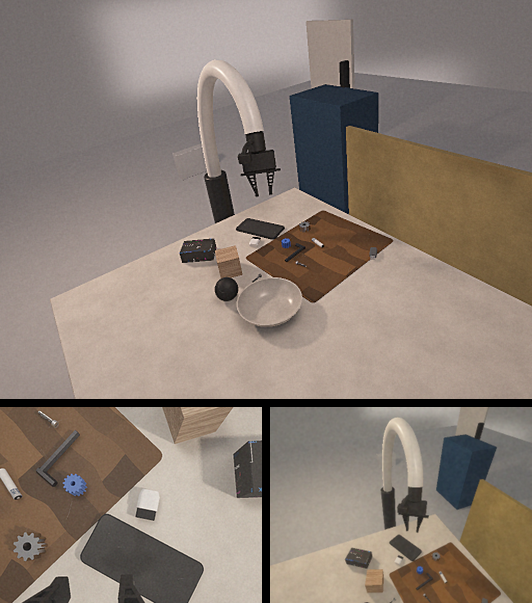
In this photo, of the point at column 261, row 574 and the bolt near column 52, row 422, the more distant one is the bolt near column 52, row 422.
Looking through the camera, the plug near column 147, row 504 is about 22.9cm away.
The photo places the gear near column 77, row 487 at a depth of 23.1cm.
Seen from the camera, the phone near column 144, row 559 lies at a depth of 22.3cm.
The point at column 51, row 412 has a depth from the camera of 26.8cm.
